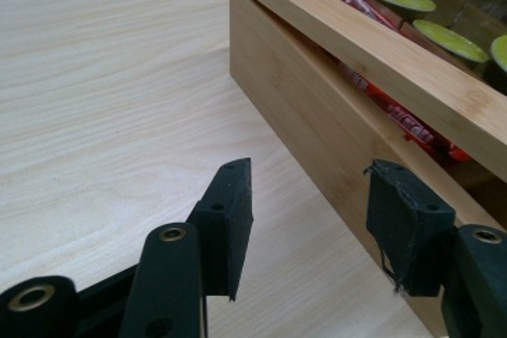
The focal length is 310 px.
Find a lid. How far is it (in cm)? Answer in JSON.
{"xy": [447, 38], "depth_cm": 18.8}
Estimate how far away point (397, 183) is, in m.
0.085
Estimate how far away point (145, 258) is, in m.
0.062
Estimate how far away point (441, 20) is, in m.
0.235
